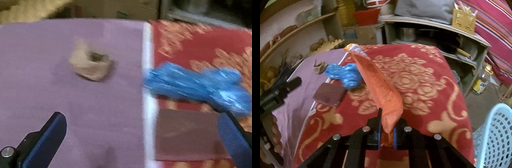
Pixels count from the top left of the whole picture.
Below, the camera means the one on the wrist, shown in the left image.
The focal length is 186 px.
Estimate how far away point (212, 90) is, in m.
0.199
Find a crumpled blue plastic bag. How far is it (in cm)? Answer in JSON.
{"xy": [201, 85], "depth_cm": 20.8}
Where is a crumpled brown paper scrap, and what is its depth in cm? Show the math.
Pixel: (91, 63)
Edges: (80, 76), (96, 51)
Size in the image = sqrt((96 - 80)^2 + (76 - 51)^2) = 30 px
True size: about 3.9 cm
Distance = focal length * true size / size in the image = 186 * 3.9 / 30 = 24.2 cm
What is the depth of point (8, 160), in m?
0.056
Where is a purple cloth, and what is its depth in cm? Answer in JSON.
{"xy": [21, 81], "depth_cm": 22.6}
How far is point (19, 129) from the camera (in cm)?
16.7
